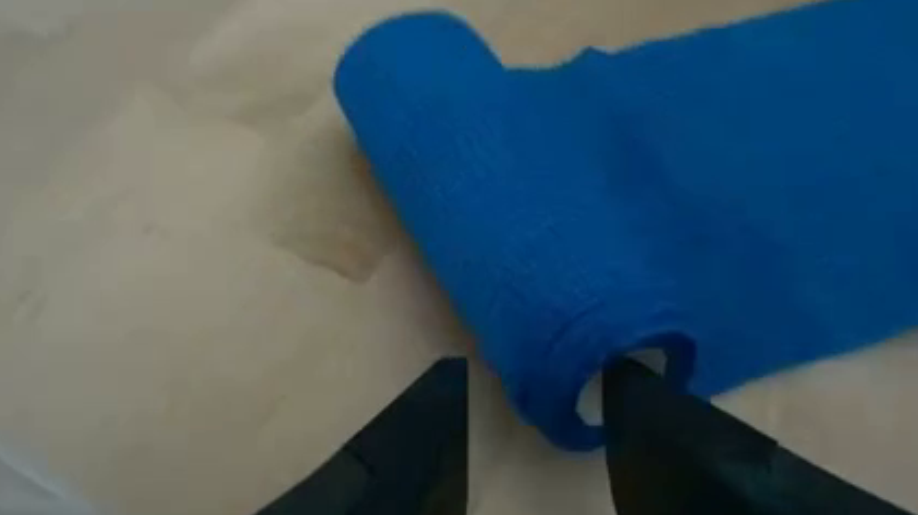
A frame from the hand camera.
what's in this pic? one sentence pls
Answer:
A partly unrolled blue roll of sheet-like material lies on a wrinkled beige surface, with one dark gripper finger in its hollow end and the other just outside it.
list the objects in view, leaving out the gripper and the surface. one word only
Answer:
Roll
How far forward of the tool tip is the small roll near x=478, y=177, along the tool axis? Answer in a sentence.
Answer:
Only counting the approach direction, the small roll near x=478, y=177 is forward of the fingertip plane by 3.2 centimeters.
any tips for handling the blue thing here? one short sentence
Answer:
Grip the wall of the roll gently so it doesn't get crushed or unroll further.
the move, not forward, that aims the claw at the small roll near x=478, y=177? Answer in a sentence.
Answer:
In the wrist camera view, aligning the jaws with the small roll near x=478, y=177 takes a move of 0.9 centimeters to the left and 2.7 centimeters up.
